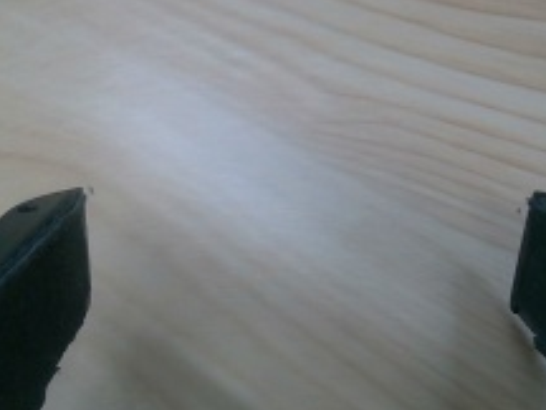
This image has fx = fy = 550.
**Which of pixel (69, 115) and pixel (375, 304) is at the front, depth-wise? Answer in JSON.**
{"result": "pixel (375, 304)"}

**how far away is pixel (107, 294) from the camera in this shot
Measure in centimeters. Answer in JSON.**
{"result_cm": 12.5}

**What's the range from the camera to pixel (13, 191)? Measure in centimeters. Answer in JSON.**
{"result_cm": 14.0}

